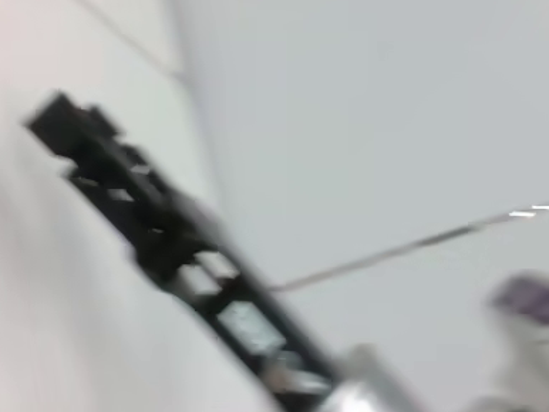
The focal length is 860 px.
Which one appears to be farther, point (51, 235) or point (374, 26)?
point (374, 26)

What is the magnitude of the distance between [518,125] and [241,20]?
225mm

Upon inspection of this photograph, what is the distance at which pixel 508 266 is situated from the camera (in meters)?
0.602

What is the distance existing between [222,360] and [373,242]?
0.533ft

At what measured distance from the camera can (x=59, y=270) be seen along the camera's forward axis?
1.196ft

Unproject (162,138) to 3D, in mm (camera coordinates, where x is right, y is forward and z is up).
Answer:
(-70, 544, 43)

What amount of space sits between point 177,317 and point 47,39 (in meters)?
0.162

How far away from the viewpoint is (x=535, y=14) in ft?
1.999

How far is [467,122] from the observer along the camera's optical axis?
618 mm

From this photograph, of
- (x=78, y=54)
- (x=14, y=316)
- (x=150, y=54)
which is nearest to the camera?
(x=14, y=316)

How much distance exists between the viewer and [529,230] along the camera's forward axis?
0.601 meters

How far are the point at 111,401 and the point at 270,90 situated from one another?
1.122 feet

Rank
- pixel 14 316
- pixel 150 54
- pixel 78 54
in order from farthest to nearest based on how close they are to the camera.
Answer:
pixel 150 54
pixel 78 54
pixel 14 316

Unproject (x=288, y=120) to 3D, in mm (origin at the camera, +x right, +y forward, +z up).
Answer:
(10, 656, 65)

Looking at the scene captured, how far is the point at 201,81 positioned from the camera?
2.202 ft

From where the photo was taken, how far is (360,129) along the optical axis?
25.16 inches

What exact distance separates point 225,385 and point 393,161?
0.215m

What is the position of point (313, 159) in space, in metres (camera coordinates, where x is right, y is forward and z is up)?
(0.029, 0.648, 0.035)

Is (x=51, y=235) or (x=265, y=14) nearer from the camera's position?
(x=51, y=235)

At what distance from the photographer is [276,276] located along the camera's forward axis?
648mm

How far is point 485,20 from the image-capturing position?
0.618 meters

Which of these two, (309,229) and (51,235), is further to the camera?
(309,229)

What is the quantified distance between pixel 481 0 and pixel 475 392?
277 millimetres
